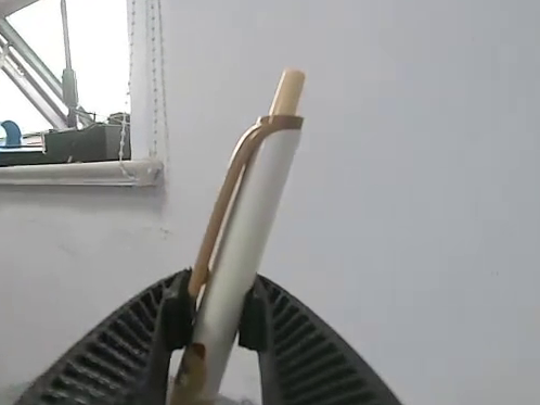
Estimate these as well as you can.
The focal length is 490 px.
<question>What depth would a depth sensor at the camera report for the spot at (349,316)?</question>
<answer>19.8 inches.</answer>
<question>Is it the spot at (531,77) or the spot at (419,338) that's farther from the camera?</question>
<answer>The spot at (419,338).</answer>
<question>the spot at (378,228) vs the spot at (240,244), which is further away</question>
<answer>The spot at (378,228).</answer>
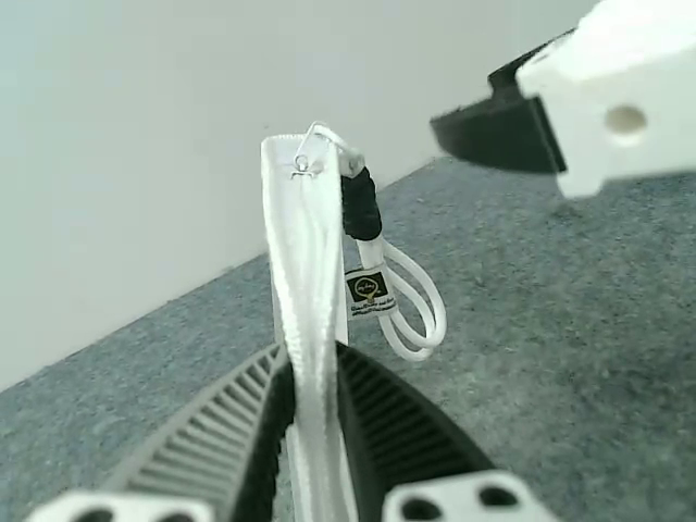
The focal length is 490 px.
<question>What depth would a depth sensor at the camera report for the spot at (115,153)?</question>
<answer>19.1 inches.</answer>
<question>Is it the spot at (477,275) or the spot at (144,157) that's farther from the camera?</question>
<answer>The spot at (144,157).</answer>
